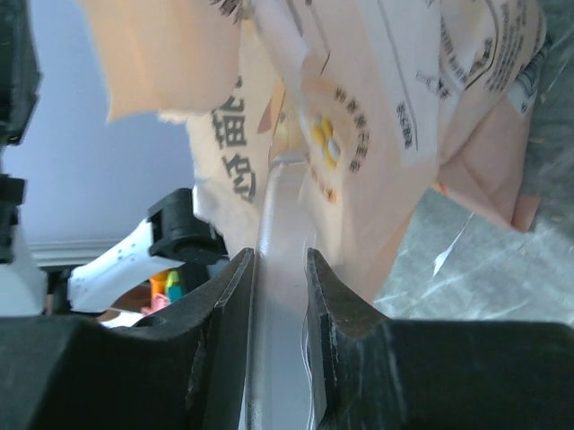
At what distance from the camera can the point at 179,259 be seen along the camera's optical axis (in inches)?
17.32

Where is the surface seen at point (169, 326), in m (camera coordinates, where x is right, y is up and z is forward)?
(-0.024, -0.022, 0.069)

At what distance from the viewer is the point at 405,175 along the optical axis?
0.477 feet

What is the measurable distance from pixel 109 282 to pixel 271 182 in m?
0.430

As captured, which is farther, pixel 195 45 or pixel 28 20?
pixel 28 20

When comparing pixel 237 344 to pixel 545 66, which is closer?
pixel 237 344

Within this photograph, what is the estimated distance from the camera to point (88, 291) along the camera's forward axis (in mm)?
498

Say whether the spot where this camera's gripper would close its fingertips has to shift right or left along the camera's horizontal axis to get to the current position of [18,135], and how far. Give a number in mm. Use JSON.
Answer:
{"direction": "left", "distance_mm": 177}

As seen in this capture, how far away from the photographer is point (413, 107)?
0.459ft

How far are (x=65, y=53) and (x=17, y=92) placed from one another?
16.29 inches

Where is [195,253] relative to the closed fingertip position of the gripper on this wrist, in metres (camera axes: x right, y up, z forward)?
(-0.114, -0.030, 0.277)

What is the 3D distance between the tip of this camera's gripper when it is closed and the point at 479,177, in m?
0.121

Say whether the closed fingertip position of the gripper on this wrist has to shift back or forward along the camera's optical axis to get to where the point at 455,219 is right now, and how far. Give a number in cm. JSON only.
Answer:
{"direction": "forward", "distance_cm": 8.9}

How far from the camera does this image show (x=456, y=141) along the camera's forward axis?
0.171m

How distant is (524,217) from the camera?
19.6 cm

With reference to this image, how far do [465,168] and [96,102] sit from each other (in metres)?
0.615

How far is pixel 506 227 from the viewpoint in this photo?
20.2 centimetres

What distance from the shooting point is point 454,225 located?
0.783 feet

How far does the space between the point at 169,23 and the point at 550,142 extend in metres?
0.194

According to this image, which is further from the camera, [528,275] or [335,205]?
[528,275]

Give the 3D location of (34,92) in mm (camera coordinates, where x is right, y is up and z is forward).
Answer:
(-175, 81, 235)

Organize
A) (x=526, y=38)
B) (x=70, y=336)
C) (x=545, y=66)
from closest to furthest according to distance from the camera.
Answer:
(x=70, y=336), (x=526, y=38), (x=545, y=66)

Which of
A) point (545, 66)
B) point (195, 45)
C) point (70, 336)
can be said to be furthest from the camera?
point (545, 66)

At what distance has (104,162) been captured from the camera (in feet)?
2.176

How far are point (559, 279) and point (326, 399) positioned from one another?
177 mm

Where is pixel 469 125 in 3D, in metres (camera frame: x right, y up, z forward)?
(0.084, 0.042, 0.168)

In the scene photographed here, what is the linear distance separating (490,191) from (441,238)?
0.061 m
